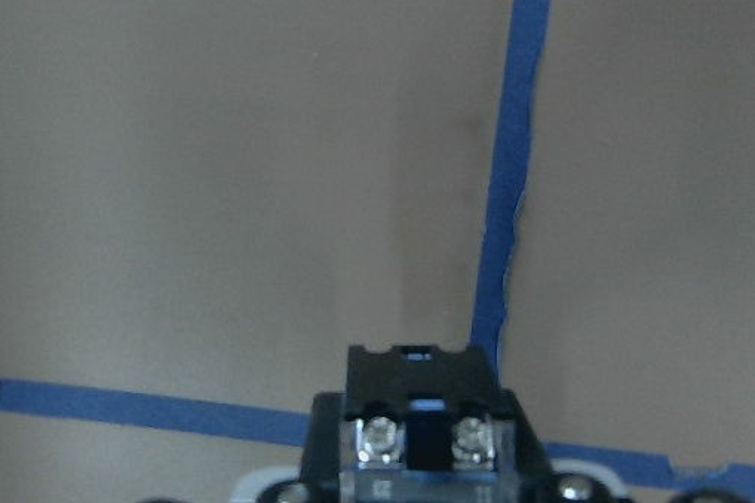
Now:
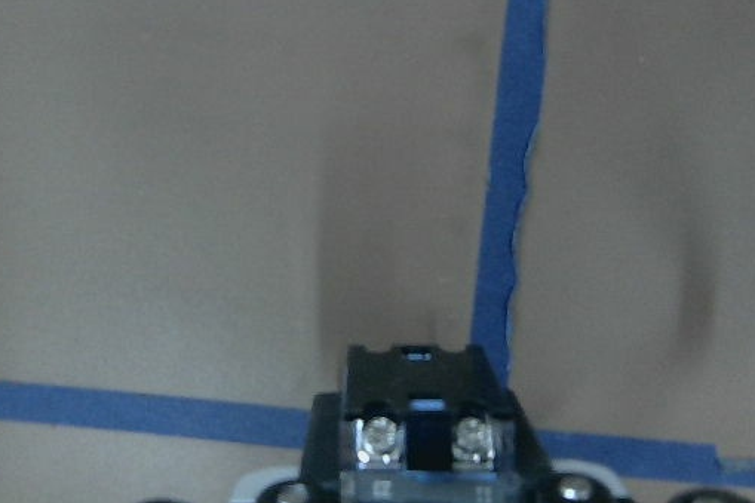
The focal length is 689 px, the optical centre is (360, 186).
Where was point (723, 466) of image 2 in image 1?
[674, 474]
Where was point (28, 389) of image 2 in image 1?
[104, 393]
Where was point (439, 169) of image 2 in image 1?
[445, 223]
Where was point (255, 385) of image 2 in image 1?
[291, 394]
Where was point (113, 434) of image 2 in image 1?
[172, 432]
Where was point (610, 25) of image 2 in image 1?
[583, 113]
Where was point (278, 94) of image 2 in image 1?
[317, 159]
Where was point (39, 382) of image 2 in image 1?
[113, 387]
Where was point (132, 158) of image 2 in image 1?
[198, 207]
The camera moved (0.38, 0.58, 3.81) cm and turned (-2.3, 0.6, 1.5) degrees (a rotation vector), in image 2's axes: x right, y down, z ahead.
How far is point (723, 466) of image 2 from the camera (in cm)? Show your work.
In image 1: (674, 474)
Lens distortion: small
Without the rotation = (674, 474) rotated by (2.3, -0.6, -1.5) degrees = (667, 433)
Shift in x = 667 - 723 = -56 px
Pixels from centre = 667 - 360 = 307 px
Depth = (focal length * move right - pixels from centre * move ahead) / shift = (689 * 0.38 - 307 * 3.81) / (-56) = (261.82 - 1169.67) / (-56) = -907.85 / (-56) = 16.2 cm
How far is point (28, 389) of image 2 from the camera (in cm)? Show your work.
In image 1: (104, 393)
Lens distortion: small
Without the rotation = (104, 393) rotated by (2.3, -0.6, -1.5) degrees = (104, 371)
Shift in x = 104 - 28 = 76 px
Pixels from centre = 104 - 360 = -256 px
Depth = (focal length * move right - pixels from centre * move ahead) / shift = (689 * 0.38 - (-256) * 3.81) / 76 = (261.82 - (-975.36)) / 76 = 1237.18 / 76 = 16.3 cm
